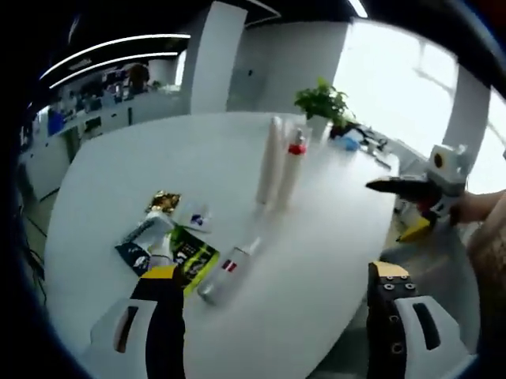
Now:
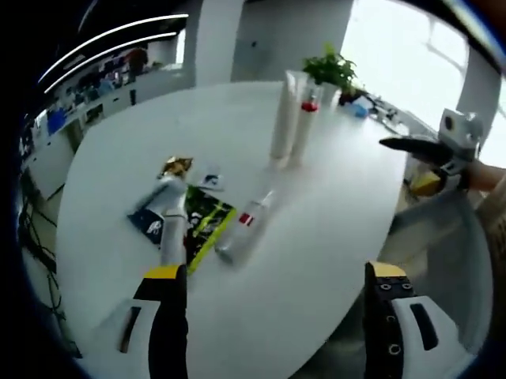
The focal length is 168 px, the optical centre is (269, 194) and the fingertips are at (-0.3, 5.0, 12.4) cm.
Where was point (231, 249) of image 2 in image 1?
[213, 293]
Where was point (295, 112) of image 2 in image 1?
[281, 156]
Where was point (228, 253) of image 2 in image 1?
[211, 296]
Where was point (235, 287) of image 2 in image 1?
[217, 327]
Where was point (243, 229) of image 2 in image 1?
[226, 275]
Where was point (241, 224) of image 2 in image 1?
[223, 270]
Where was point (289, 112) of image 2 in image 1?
[275, 157]
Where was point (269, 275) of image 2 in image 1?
[250, 319]
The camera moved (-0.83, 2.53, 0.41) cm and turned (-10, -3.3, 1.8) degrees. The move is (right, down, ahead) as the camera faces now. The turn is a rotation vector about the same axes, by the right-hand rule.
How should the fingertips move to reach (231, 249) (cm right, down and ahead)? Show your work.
Same point in image 1: (213, 293)
Lens distortion: too large to triangulate
Estimated depth ≈ 18.7 cm
Right of the camera ≈ -4.5 cm
Down from the camera ≈ 6.5 cm
Offset = (right, down, depth) - fingertips = (-4.5, 6.5, 18.7) - (-0.3, 5.0, 12.4) = (-4.2, 1.5, 6.3) cm
Would the fingertips close on that exact spot? no
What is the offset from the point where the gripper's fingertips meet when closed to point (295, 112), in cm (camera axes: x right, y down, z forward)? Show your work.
Same point in image 1: (281, 156)
Lens distortion: too large to triangulate
Estimated depth ≈ 24.0 cm
Right of the camera ≈ 4.1 cm
Down from the camera ≈ -12.9 cm
Offset = (right, down, depth) - fingertips = (4.1, -12.9, 24.0) - (-0.3, 5.0, 12.4) = (4.4, -17.9, 11.6) cm
Would the fingertips close on that exact spot? no
